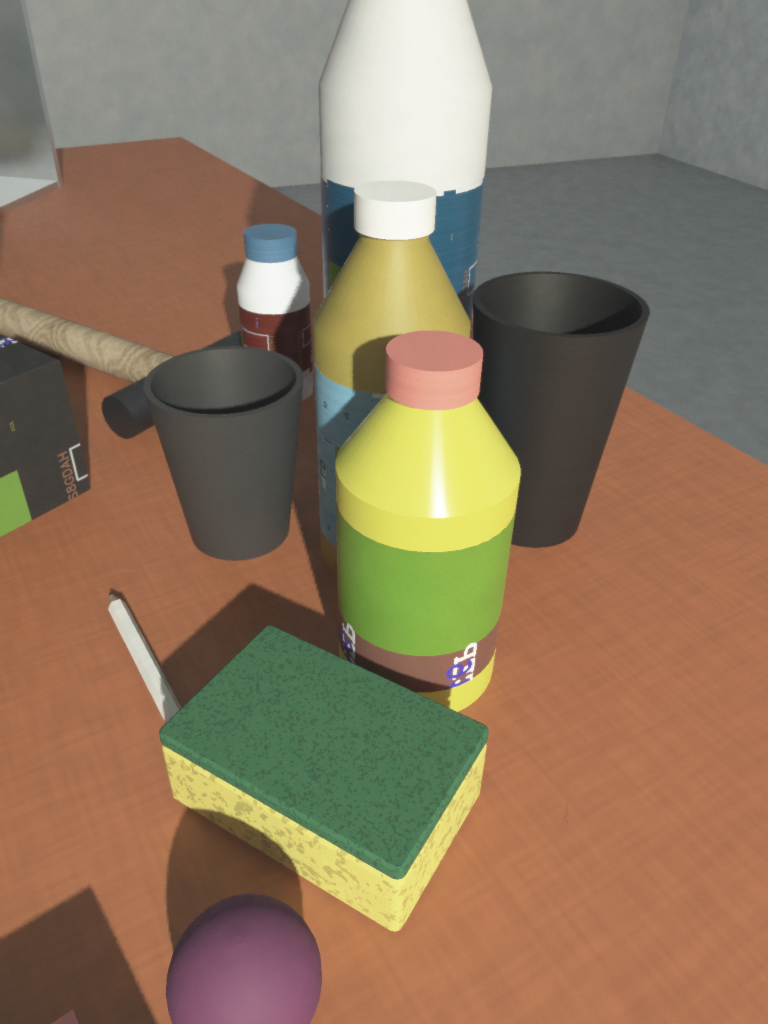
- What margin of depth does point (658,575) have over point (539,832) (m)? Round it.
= 0.11
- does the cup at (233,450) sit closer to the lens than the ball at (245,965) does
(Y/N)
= N
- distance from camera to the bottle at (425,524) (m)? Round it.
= 0.25
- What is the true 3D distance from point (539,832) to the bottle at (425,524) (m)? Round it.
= 0.11
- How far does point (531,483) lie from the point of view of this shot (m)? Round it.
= 0.36
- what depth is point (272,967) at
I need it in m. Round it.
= 0.19
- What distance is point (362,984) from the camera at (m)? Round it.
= 0.23
